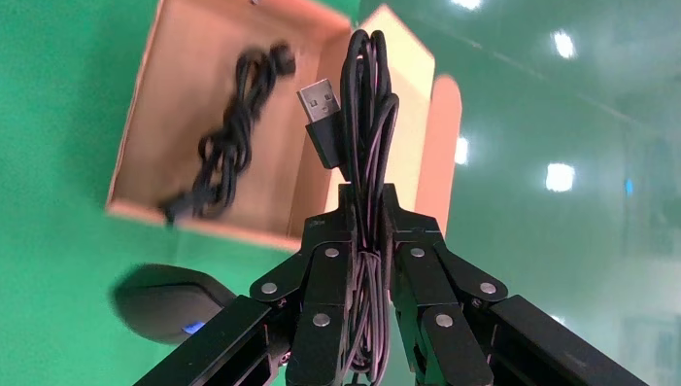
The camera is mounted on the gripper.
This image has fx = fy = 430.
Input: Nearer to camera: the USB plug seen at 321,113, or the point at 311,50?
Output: The USB plug seen at 321,113
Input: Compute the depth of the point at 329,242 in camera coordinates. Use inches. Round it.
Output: 5 in
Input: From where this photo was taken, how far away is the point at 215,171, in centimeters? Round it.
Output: 38 cm
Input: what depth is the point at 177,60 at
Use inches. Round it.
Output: 15 in
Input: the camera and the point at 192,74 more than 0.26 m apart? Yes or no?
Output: Yes
